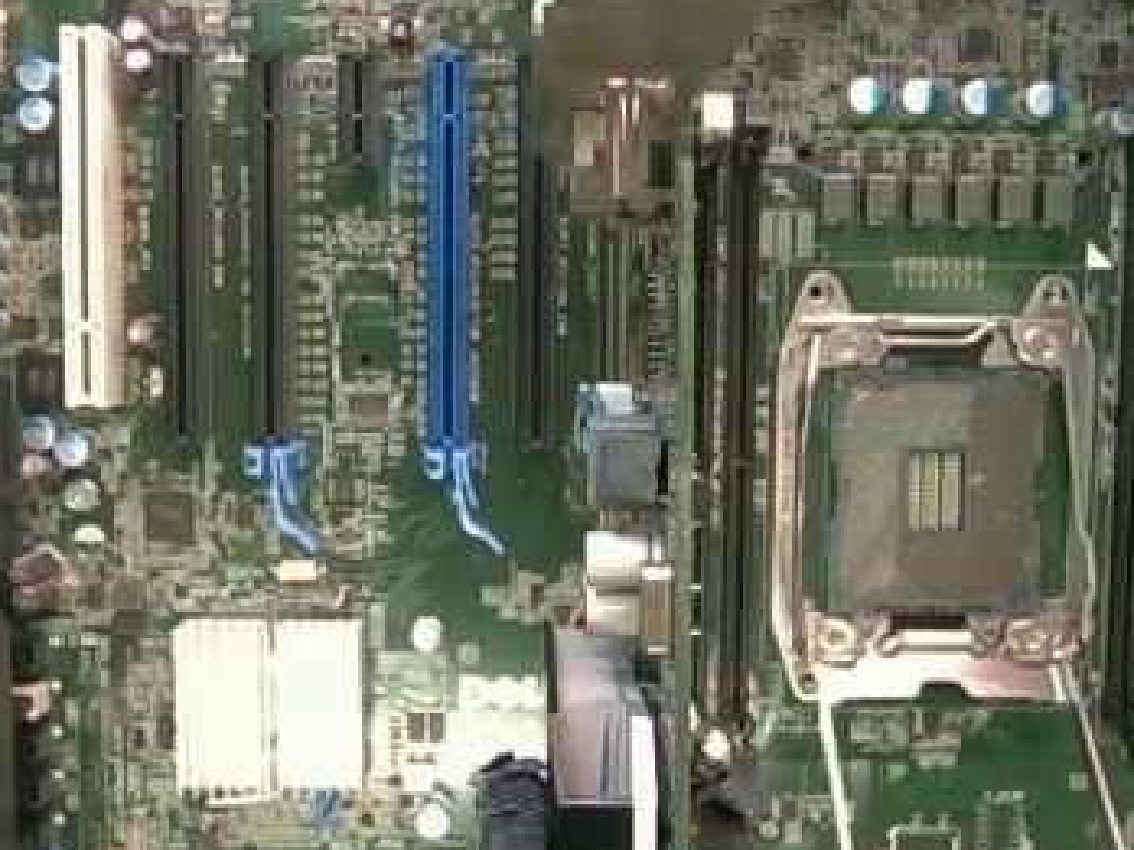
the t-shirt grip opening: Not found.
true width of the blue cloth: Not in frame.
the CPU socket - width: 76 mm.
